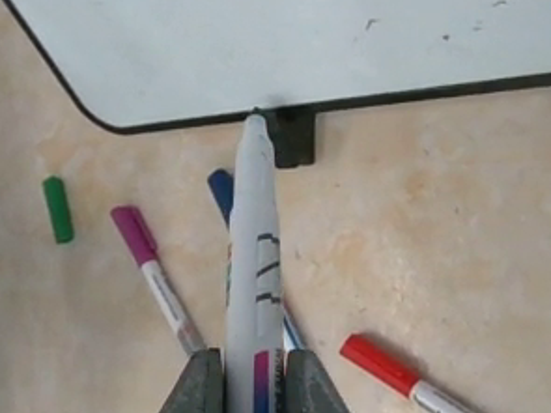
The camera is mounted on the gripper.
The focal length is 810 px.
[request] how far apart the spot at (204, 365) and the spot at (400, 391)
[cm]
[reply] about 24 cm
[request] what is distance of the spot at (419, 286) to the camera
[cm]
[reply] about 36 cm
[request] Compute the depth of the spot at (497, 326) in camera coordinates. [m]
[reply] about 0.34 m
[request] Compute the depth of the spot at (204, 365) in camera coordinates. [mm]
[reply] about 125 mm
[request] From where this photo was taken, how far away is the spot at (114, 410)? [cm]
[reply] about 48 cm
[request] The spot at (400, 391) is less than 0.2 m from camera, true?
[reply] no
